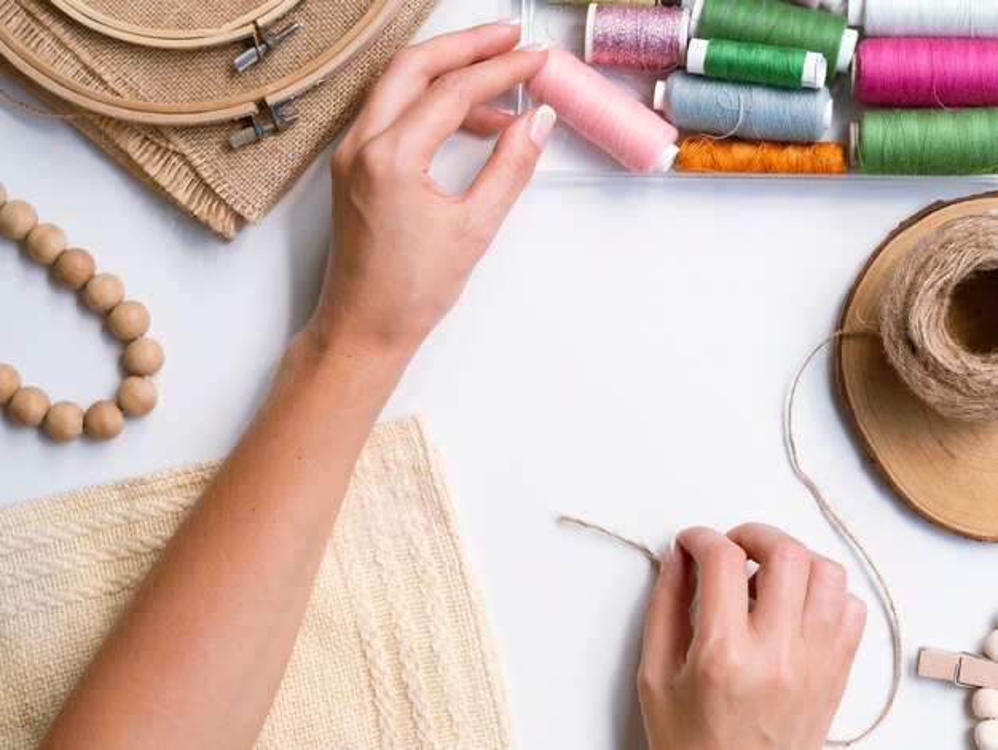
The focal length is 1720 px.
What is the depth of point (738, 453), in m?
0.75
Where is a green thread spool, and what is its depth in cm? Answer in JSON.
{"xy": [756, 63], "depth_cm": 72.1}
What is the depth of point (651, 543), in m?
0.75
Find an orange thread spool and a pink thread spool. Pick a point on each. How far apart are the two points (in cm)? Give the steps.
Orange thread spool: pixel (759, 157), depth ~ 73.2 cm
Pink thread spool: pixel (605, 114), depth ~ 72.6 cm
Offset across the image ~ 6.8 cm
Depth offset = 73.2 - 72.6 = 0.6 cm
Distance = sqrt(offset across the image**2 + depth offset**2) = sqrt(6.8**2 + 0.6**2) = 6.8 cm
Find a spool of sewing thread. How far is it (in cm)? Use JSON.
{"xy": [745, 109], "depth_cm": 72.6}
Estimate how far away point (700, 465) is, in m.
0.75
